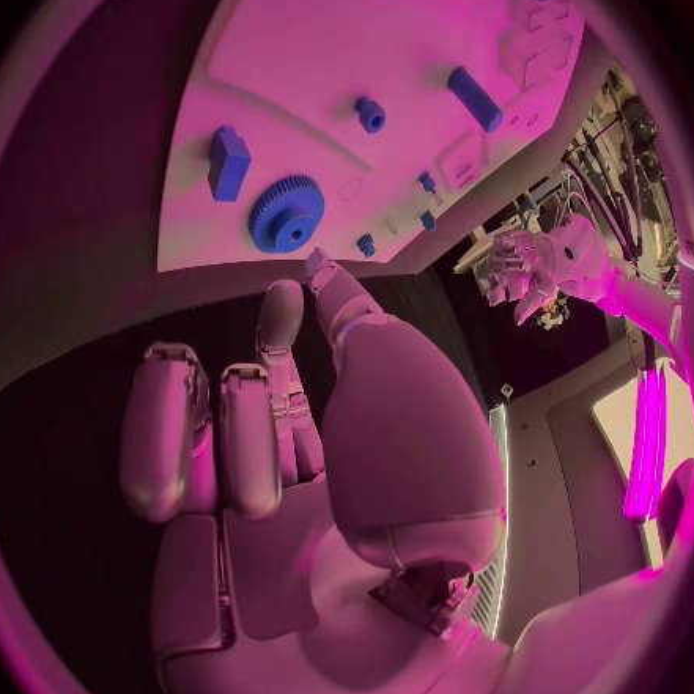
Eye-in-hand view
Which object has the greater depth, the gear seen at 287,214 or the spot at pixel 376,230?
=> spot at pixel 376,230
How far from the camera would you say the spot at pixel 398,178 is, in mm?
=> 190
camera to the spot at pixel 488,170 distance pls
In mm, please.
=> 247
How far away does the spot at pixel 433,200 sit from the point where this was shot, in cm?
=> 27.2
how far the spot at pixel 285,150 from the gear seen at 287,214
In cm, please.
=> 3.7
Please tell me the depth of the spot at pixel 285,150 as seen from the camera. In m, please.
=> 0.105
